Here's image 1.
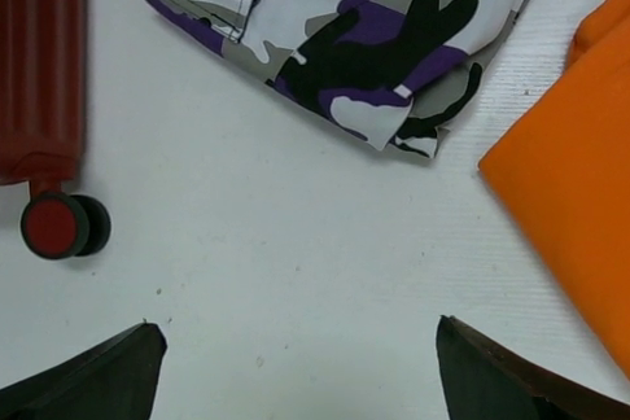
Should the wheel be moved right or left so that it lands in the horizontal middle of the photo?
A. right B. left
A.
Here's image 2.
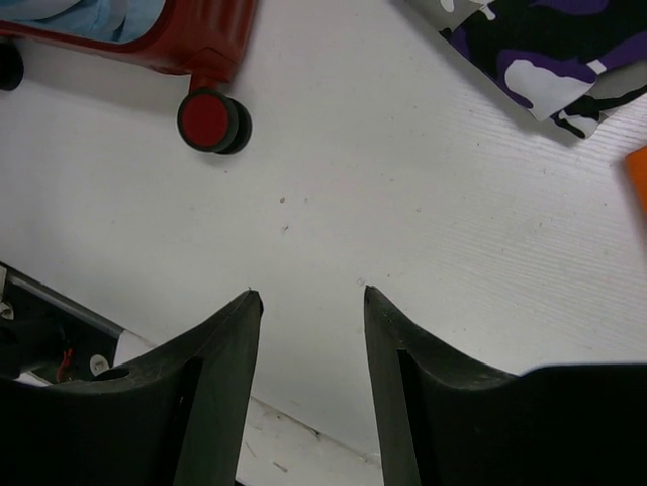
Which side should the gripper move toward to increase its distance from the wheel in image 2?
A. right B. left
A.
